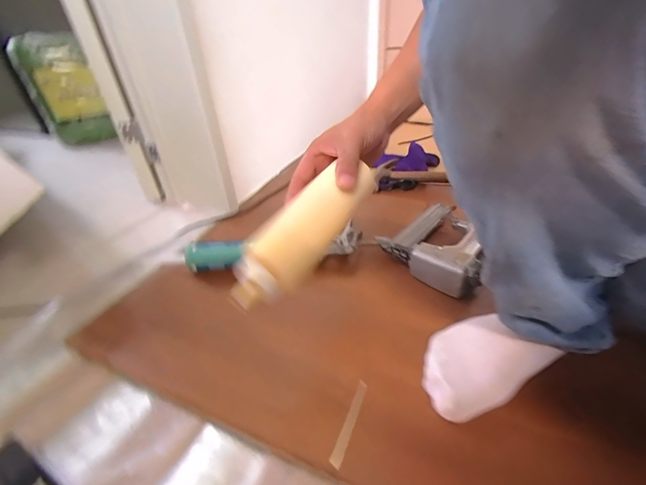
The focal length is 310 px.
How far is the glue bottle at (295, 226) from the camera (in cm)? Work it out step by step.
Opposite edges: (369, 167), (235, 301)
Physical span ≈ 20.0 cm
Span in pixels = √((369 - 235)² + (301 - 167)²) = 190 px
Depth = focal length × physical span / span in pixels = 310 × 20.0 / 190 = 32.6 cm
